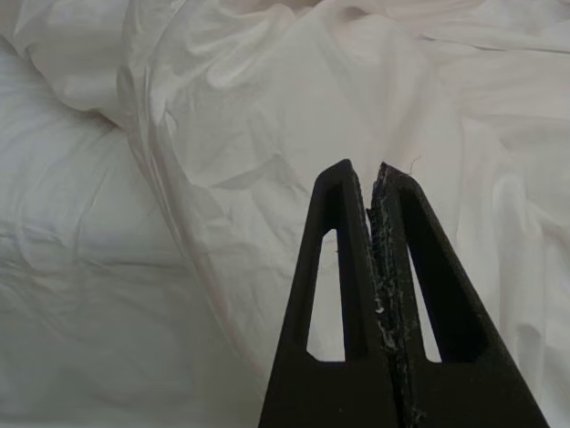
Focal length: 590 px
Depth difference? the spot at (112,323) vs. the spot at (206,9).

7 inches

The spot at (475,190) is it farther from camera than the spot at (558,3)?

no

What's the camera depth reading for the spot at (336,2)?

13 inches

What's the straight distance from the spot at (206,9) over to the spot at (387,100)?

4 inches

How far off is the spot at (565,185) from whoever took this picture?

13 inches

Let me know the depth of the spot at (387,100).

12 inches

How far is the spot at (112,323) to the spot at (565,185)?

13 inches

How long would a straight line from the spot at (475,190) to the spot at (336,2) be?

5 inches

